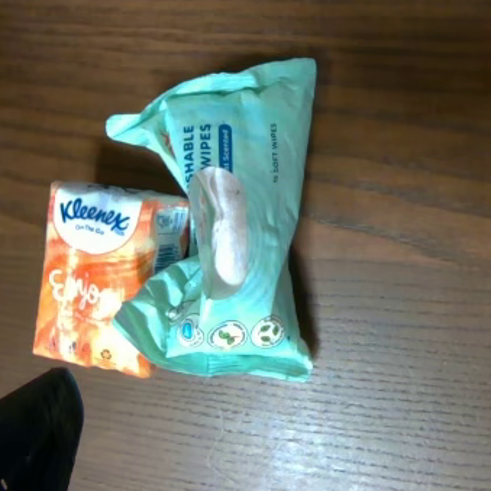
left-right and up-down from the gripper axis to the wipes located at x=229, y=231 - 1.0 inches left / 0.1 inches up.
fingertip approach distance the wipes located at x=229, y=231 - 3.0 inches.
